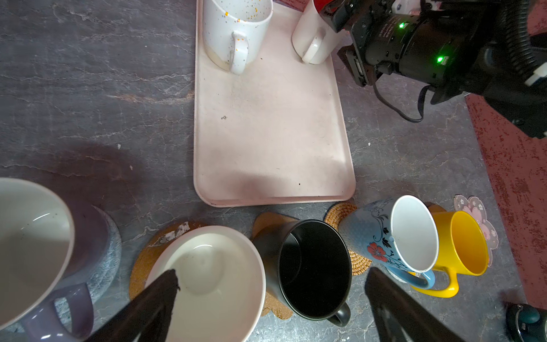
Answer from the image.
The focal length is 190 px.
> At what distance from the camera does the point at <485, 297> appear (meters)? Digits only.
0.410
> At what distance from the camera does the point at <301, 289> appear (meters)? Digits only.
0.232
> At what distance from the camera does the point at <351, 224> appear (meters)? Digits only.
0.281
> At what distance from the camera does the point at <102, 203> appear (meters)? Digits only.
0.216
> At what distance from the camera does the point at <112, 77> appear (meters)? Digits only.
0.255
